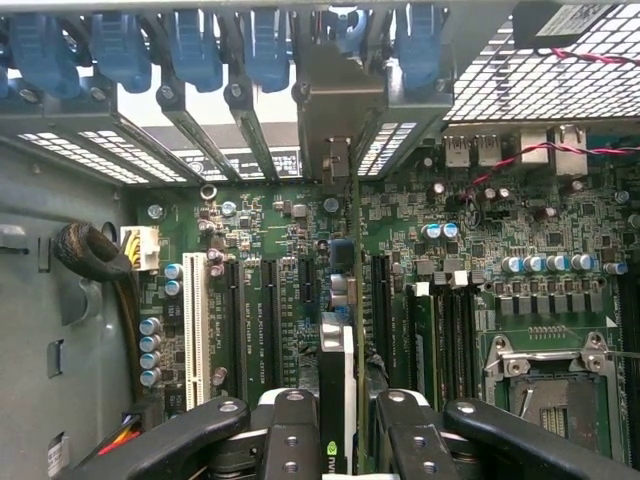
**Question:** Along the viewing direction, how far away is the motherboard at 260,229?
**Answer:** The motherboard at 260,229 sits about 0.224 m away.

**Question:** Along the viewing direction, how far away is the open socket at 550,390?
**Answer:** The open socket at 550,390 sits about 0.221 m away.

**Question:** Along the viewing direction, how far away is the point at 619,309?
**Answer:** The point at 619,309 sits about 0.225 m away.

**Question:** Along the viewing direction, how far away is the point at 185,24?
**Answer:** The point at 185,24 sits about 0.099 m away.

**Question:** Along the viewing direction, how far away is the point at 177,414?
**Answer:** The point at 177,414 sits about 0.214 m away.

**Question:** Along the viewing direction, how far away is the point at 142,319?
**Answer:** The point at 142,319 sits about 0.218 m away.

